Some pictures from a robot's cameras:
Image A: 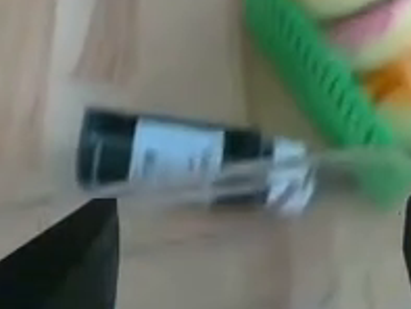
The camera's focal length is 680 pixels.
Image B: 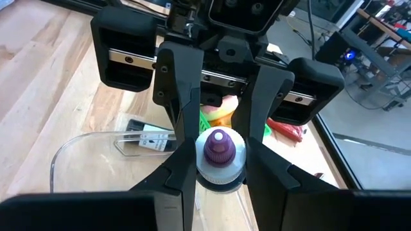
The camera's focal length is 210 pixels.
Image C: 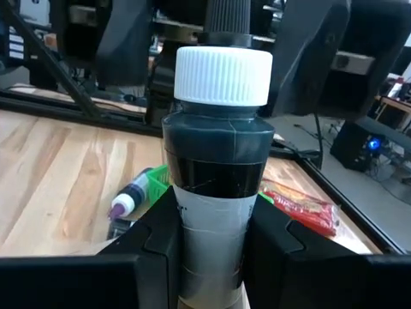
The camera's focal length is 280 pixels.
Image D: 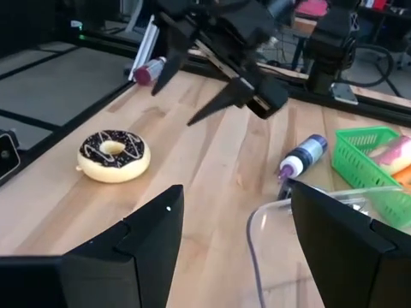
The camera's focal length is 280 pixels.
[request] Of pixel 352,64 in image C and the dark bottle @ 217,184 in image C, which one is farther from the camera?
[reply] Pixel 352,64 in image C
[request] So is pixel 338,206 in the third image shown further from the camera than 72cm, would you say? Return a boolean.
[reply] False
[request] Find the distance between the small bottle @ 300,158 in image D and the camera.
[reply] 37.1cm
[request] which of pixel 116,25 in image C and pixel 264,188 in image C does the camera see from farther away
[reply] Pixel 264,188 in image C
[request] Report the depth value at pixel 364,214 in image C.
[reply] 53.5cm
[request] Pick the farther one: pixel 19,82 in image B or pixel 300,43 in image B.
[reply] Pixel 300,43 in image B
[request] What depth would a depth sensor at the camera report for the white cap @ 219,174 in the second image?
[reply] 9.8cm
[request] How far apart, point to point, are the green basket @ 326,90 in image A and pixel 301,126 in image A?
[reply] 3.3cm
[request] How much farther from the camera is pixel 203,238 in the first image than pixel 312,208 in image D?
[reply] 21.4cm
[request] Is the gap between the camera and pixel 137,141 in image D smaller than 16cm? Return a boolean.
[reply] False
